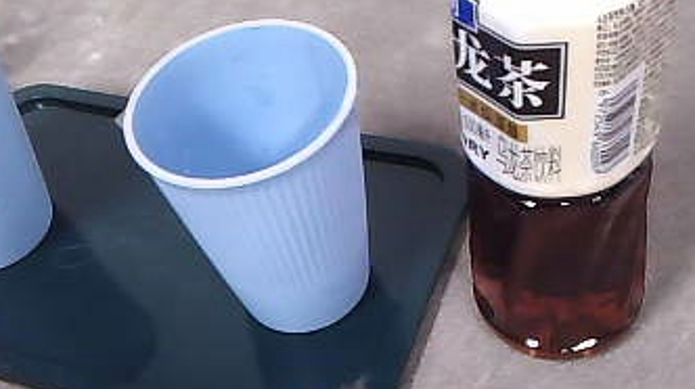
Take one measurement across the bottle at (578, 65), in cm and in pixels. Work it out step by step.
Physical size ~ 5.6 cm
Edges: (455, 65), (660, 65)
Apparent size = 660 - 455 = 205 px
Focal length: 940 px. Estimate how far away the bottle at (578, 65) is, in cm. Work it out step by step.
Depth = focal length * physical size / apparent size = 940 * 5.6 / 205 = 25.7 cm
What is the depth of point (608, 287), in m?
0.333
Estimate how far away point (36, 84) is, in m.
0.517
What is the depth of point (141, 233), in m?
0.436
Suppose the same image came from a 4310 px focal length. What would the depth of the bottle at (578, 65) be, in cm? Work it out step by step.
Depth = focal length * physical size / apparent size = 4310 * 5.6 / 205 = 117.7 cm
